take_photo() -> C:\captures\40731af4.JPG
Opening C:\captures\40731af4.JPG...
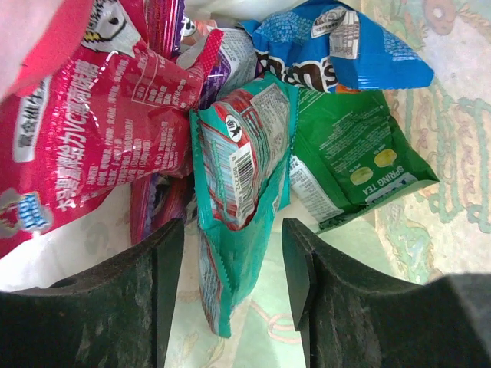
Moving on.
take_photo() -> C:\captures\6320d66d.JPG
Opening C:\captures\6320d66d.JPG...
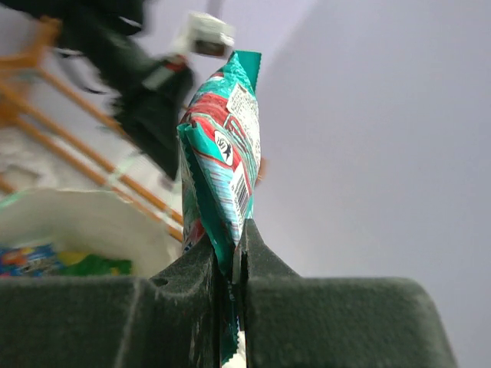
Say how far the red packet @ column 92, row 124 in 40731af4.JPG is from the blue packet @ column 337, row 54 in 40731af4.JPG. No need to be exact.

About 13cm.

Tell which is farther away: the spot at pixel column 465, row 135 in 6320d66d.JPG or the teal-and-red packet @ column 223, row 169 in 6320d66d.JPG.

The spot at pixel column 465, row 135 in 6320d66d.JPG sits farther back.

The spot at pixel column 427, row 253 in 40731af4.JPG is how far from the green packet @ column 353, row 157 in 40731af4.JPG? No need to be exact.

Best guess: 9cm.

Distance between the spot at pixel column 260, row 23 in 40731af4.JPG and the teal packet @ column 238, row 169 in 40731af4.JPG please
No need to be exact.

I get 13cm.

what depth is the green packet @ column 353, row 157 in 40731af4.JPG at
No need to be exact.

Around 24cm.

